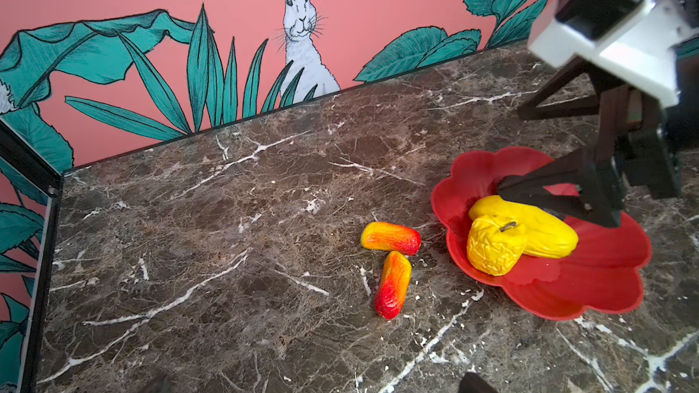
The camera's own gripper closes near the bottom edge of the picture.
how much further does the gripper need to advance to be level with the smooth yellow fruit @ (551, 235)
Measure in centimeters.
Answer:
24.4
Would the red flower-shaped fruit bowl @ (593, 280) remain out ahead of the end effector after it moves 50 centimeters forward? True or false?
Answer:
false
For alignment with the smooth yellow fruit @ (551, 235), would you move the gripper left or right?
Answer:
right
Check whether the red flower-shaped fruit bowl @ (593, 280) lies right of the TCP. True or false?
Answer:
true
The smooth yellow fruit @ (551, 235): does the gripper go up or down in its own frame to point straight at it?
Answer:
down
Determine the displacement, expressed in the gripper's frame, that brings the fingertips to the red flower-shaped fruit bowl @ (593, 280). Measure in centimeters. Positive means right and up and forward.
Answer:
34.6, -12.8, 22.2
